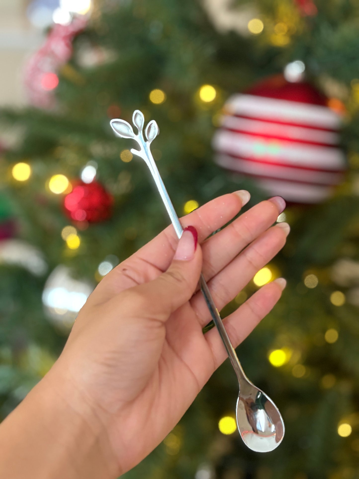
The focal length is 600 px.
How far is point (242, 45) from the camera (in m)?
0.370
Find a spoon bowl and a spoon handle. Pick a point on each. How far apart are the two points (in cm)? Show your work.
Spoon bowl: pixel (258, 419), depth ~ 24.5 cm
Spoon handle: pixel (201, 280), depth ~ 25.5 cm
Gap across the image ~ 6.1 cm
Depth gap = 25.5 - 24.5 = 1.0 cm
Total distance = sqrt(gap across the image**2 + depth gap**2) = sqrt(6.1**2 + 1.0**2) = 6.2 cm
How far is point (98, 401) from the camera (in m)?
0.242
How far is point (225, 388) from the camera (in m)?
0.373
